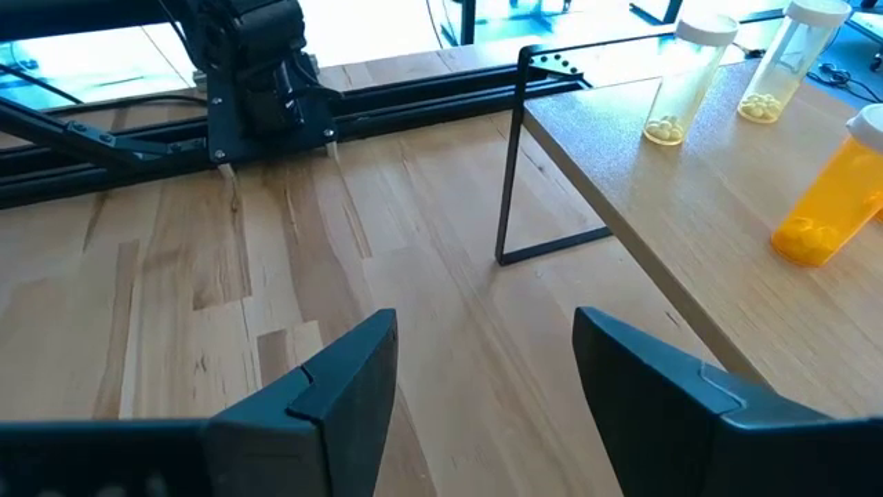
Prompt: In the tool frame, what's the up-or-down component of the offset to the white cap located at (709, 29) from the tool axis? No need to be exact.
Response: To line the gripper up with the white cap located at (709, 29) in its own frame, it must move 8 cm up.

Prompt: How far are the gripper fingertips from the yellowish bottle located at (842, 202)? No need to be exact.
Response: The yellowish bottle located at (842, 202) is located 15 cm from the end effector's fingertips.

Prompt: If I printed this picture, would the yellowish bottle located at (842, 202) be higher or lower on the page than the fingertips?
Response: The yellowish bottle located at (842, 202) is higher in the picture.

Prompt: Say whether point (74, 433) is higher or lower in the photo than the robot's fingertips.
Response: Point (74, 433) is lower in the photo.

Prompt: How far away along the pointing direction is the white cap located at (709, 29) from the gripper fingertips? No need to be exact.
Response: The along-axis distance from the fingertips to the white cap located at (709, 29) works out to 13 cm.

